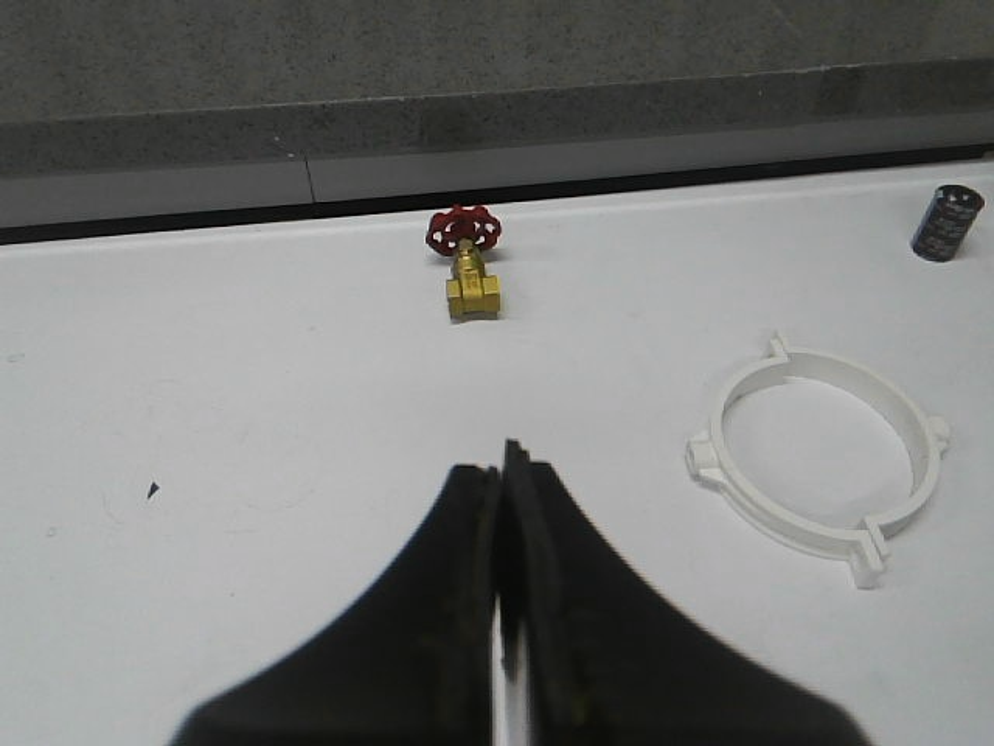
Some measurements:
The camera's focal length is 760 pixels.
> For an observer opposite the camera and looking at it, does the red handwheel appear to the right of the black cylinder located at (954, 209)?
yes
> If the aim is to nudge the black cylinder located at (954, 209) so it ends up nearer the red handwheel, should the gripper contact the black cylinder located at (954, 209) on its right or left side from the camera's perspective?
right
